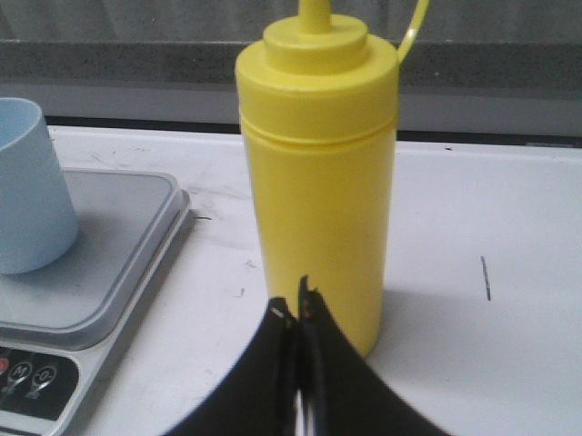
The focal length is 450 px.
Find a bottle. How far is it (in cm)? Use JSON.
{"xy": [318, 81], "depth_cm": 15.0}
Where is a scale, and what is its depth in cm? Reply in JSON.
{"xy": [65, 311], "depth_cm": 24.4}
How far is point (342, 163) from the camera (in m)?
0.160
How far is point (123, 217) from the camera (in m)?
0.304
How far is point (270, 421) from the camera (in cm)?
6.4
